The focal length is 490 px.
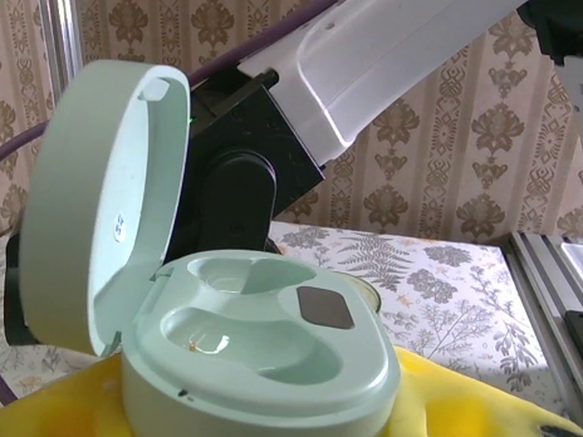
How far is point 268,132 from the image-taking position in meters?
0.221

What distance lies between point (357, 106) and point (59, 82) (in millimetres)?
699

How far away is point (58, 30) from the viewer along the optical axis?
738 mm

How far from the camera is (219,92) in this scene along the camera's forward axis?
0.241m

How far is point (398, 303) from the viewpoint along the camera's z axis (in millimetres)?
583

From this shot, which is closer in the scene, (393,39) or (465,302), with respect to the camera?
(393,39)

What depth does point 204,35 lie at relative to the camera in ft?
2.391

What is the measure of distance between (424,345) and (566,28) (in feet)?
1.065

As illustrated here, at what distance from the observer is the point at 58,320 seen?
0.065 m

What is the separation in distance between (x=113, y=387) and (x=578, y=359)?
54.4cm

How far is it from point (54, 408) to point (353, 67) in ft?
0.660

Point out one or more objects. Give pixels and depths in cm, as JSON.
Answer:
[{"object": "case", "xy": [263, 353], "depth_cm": 7.0}]

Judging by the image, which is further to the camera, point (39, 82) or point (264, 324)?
point (39, 82)

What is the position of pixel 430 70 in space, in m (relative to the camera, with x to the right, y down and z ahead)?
(0.070, -0.075, 0.249)

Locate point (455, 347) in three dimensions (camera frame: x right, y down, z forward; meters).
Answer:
(0.165, 0.130, 0.515)

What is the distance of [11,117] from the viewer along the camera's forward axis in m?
0.698

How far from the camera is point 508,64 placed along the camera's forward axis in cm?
67.0

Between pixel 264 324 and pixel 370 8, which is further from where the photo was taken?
pixel 370 8
